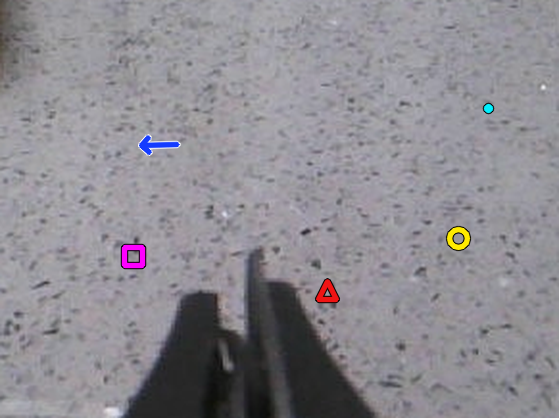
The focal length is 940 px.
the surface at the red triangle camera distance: 0.216 m
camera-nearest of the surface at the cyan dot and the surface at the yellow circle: the surface at the yellow circle
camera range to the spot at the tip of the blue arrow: 0.254 m
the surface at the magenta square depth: 0.219 m
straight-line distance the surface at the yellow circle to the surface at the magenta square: 0.078 m
